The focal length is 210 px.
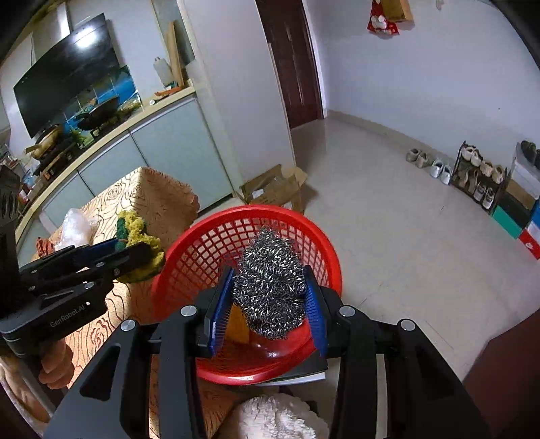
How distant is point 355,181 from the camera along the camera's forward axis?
1.244m

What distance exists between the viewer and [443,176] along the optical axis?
40.38 inches

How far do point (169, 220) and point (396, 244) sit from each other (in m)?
0.972

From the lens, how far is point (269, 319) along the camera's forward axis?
103mm

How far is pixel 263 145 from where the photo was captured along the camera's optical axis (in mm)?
958

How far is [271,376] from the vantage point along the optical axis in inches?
4.99

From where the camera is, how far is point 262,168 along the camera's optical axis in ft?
3.402

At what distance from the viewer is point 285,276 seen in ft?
0.353

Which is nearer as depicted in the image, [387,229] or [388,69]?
[387,229]

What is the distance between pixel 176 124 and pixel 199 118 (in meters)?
0.126

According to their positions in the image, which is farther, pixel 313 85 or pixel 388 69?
pixel 313 85

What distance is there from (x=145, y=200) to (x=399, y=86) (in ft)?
5.949

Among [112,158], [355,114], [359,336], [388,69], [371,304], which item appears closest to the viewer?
[359,336]

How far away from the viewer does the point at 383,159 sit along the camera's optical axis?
1342 millimetres

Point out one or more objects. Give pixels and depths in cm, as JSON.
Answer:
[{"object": "steel-wool scourer", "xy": [270, 284], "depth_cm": 10.6}, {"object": "red basket", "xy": [189, 263], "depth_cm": 25.6}]

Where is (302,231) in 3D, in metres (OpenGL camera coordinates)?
(0.038, -0.011, -0.233)

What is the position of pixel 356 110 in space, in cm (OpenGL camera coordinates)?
(87.0, 109.7, -170.8)

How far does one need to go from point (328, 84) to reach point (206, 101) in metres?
1.595
